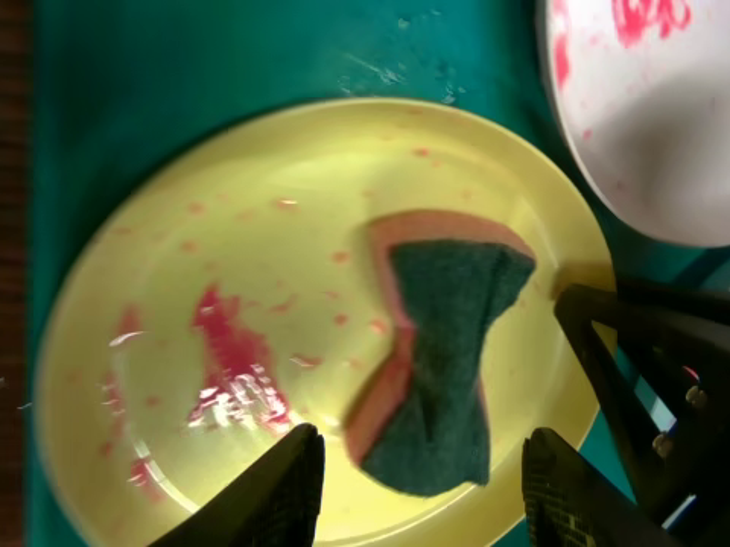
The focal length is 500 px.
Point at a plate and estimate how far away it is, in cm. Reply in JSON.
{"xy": [231, 248], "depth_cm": 14.8}
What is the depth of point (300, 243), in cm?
15.5
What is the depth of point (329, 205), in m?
0.154
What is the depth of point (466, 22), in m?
0.153
